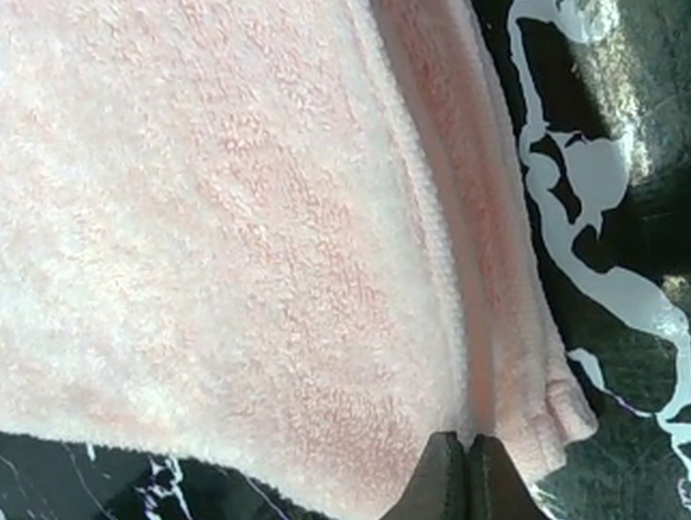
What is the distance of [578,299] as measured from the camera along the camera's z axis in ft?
0.542

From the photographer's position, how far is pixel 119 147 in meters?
0.215

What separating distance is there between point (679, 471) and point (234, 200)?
0.385 feet

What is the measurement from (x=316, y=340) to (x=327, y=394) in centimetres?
1.6

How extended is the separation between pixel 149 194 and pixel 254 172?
36 mm

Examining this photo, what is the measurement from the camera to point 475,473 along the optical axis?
120 mm

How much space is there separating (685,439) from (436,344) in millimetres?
58

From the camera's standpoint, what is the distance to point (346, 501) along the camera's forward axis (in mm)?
229

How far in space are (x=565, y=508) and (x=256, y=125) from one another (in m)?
0.114

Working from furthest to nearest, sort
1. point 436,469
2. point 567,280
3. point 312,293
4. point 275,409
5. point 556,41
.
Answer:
1. point 275,409
2. point 312,293
3. point 567,280
4. point 556,41
5. point 436,469

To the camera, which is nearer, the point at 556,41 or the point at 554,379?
the point at 556,41

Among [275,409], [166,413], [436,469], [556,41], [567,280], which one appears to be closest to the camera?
[436,469]

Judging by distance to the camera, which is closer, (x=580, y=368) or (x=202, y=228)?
(x=580, y=368)

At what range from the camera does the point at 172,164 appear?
0.208 metres

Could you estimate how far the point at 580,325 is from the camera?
168 mm

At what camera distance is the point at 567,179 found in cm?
15.5

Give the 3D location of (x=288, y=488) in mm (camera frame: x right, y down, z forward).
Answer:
(-16, 66, 242)

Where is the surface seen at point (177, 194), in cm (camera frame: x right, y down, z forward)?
(-4.0, -1.5, 21.2)

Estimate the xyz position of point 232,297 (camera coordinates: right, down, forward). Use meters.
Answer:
(-0.028, 0.010, 0.219)

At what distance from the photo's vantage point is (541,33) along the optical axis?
0.145m

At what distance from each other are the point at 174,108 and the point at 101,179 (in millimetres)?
37

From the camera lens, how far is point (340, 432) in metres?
0.219

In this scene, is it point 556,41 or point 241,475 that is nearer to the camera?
point 556,41
